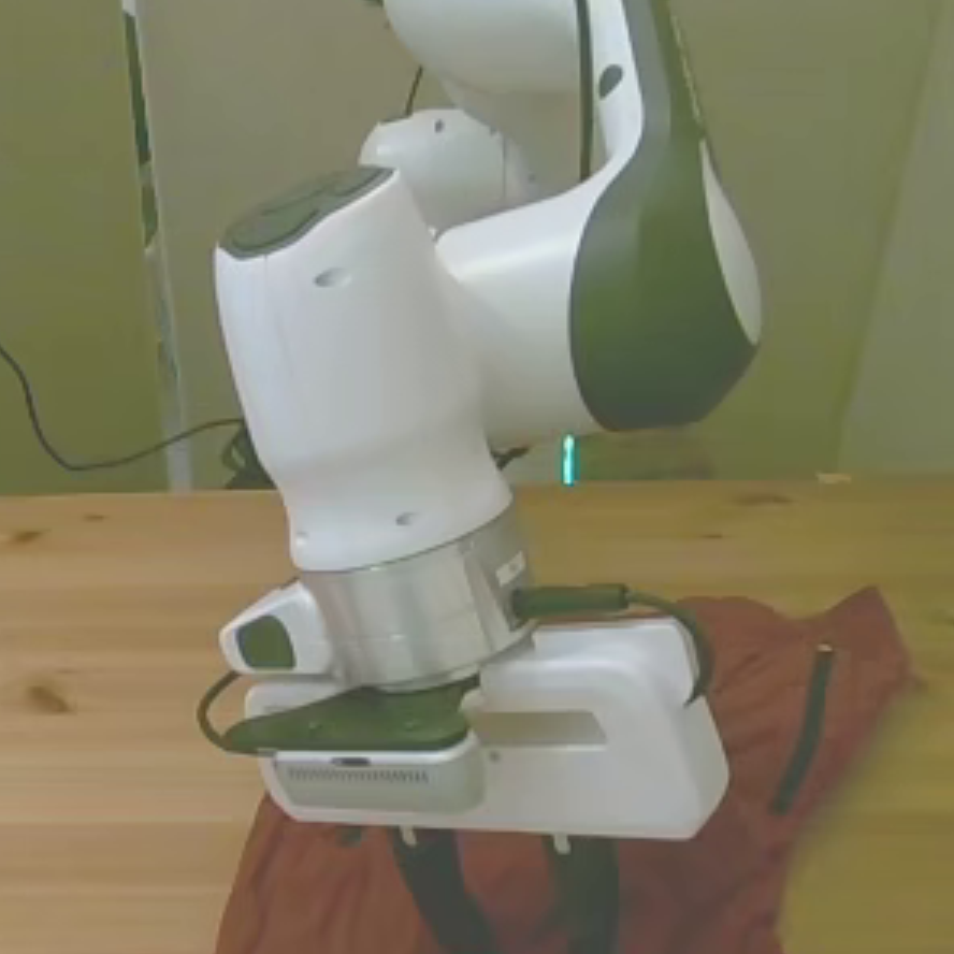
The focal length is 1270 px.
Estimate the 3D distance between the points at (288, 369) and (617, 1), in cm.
23.7
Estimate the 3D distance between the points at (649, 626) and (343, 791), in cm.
16.3
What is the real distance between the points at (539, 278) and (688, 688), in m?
0.160
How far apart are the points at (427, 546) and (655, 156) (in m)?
0.175
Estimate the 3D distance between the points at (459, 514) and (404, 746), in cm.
11.0
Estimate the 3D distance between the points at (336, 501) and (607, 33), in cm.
24.0
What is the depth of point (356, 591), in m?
0.459
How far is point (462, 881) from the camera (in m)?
0.561
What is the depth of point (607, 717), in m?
0.451
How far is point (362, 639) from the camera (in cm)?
46.7
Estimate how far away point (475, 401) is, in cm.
45.7
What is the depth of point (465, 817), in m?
0.511
